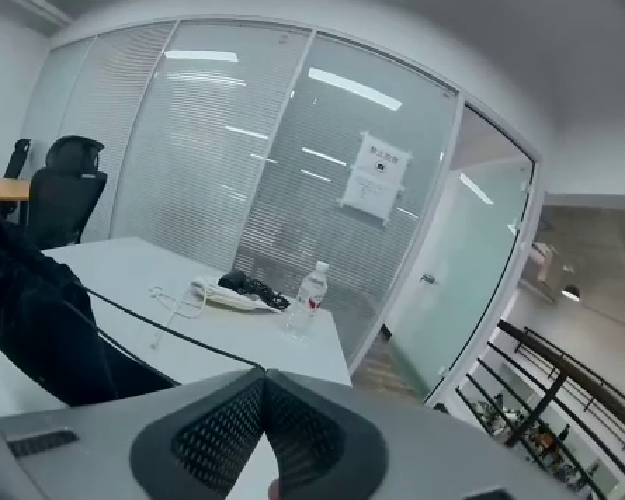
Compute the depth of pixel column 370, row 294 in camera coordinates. Roughly 5 feet
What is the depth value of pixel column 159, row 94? Roughly 4 feet
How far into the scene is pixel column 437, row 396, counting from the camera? Roughly 5 feet
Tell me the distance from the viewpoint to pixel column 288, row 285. Roughly 4 feet
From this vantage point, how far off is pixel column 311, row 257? Roughly 4 feet
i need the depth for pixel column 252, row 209 Roughly 4 feet
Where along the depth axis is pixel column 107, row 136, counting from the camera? Roughly 4 feet
